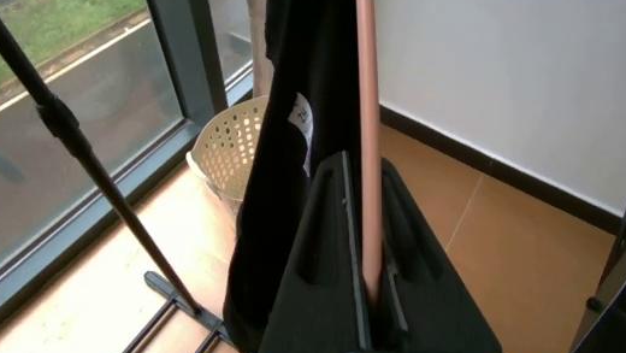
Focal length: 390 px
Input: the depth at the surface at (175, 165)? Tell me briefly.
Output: The camera is separated from the surface at (175, 165) by 145.4cm.
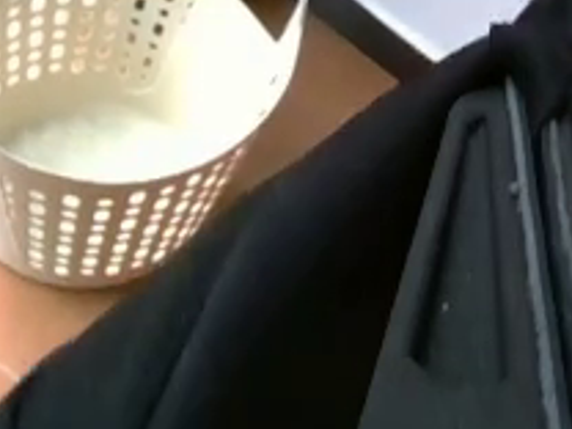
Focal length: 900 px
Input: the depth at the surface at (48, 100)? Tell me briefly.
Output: The camera is separated from the surface at (48, 100) by 134.4cm.
